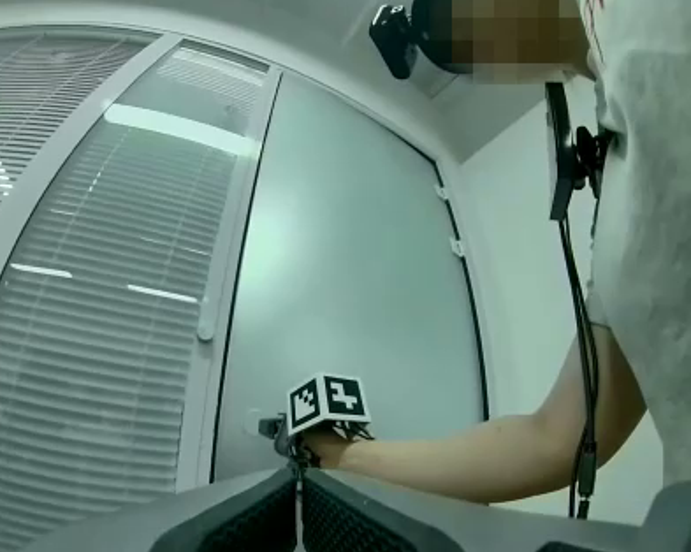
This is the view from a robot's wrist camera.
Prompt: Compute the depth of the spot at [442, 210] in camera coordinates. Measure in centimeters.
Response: Around 118.8cm.

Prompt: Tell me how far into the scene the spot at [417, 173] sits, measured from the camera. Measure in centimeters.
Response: I'd say 121.1cm.

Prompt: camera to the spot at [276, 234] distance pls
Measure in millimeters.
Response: The depth is 618mm.

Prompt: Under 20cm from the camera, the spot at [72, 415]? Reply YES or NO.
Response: NO.

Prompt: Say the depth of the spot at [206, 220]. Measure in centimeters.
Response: Approximately 52.9cm.

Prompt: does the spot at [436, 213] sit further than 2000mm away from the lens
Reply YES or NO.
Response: NO.

